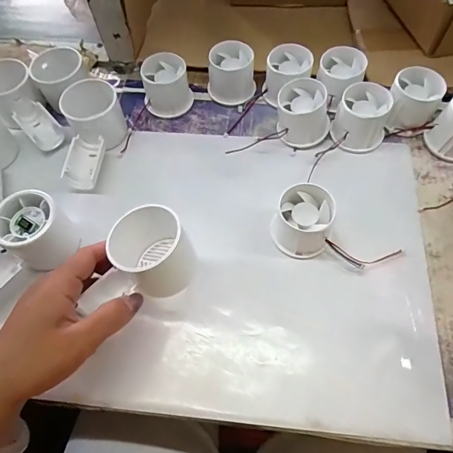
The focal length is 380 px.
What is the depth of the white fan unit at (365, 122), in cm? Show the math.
Edges: (371, 82), (351, 152)
True size ≈ 7.8 cm
Apparent size = √((371 - 351)² + (152 - 82)²) = 73 px
Depth = focal length × true size / apparent size = 380 × 7.8 / 73 = 40.6 cm
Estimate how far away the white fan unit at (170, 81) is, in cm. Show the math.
Edges: (166, 52), (166, 118)
True size ≈ 7.9 cm
Apparent size = 118 - 52 = 66 px
Depth = focal length × true size / apparent size = 380 × 7.9 / 66 = 45.5 cm
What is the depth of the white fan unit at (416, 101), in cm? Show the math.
Edges: (416, 65), (416, 127)
True size ≈ 6.7 cm
Apparent size = 127 - 65 = 62 px
Depth = focal length × true size / apparent size = 380 × 6.7 / 62 = 41.1 cm
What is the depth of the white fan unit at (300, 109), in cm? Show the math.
Edges: (302, 77), (302, 149)
True size ≈ 7.9 cm
Apparent size = 149 - 77 = 72 px
Depth = focal length × true size / apparent size = 380 × 7.9 / 72 = 41.7 cm
